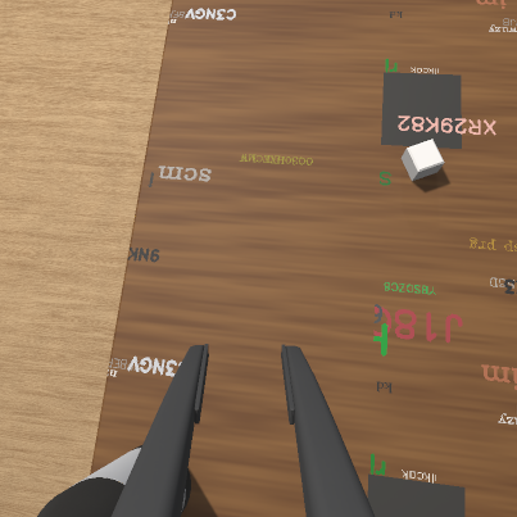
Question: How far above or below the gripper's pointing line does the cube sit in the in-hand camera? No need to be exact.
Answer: 0.02 meters up.

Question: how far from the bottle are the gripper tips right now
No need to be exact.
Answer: 0.11 meters.

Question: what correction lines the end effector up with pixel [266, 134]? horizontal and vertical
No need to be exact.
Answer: 0.01 meters right / 0.04 meters up.

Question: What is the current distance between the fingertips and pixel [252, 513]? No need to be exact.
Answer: 0.19 meters.

